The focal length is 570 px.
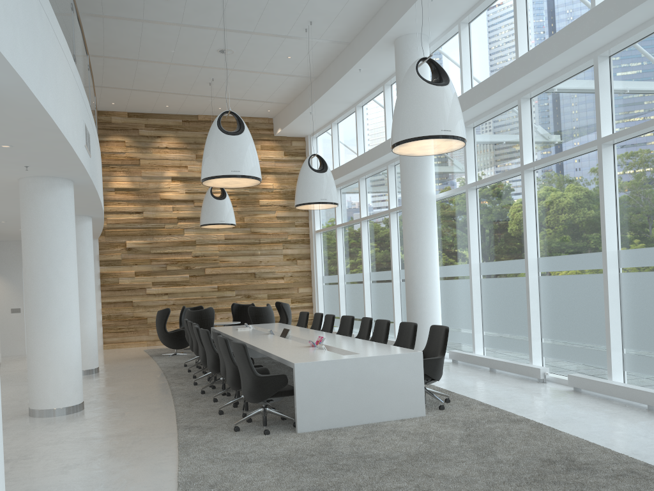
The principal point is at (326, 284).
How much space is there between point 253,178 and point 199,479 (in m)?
4.63

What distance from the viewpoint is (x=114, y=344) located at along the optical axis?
1594 cm

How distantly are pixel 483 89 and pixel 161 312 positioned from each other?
340 inches

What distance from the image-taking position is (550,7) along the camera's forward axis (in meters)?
8.05

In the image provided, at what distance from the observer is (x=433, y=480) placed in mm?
4322

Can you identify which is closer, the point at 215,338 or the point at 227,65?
the point at 215,338

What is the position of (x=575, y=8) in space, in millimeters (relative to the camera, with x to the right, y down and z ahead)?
(3326, -3688, 7572)

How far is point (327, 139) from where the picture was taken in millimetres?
16677

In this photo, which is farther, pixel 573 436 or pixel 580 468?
pixel 573 436

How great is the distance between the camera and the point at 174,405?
25.1 feet

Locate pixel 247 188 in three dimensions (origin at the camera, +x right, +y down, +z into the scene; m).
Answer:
(-2.40, -2.89, 17.09)

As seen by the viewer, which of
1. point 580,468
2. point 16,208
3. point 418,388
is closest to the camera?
point 580,468

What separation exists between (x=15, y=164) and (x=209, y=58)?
715cm

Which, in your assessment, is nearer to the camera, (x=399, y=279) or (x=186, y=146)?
(x=399, y=279)

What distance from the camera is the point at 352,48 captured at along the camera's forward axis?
1206 cm

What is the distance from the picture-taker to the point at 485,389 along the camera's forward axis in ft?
25.7

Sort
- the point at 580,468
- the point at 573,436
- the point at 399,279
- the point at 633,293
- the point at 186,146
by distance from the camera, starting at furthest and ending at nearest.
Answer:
1. the point at 186,146
2. the point at 399,279
3. the point at 633,293
4. the point at 573,436
5. the point at 580,468

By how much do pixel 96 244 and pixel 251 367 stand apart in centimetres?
1165

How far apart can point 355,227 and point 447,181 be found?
4.54 meters

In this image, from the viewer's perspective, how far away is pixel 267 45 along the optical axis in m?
12.1

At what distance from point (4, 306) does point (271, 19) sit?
10.4 metres

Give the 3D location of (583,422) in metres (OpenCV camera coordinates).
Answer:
(2.64, 1.42, 5.83)

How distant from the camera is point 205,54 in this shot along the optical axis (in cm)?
1244
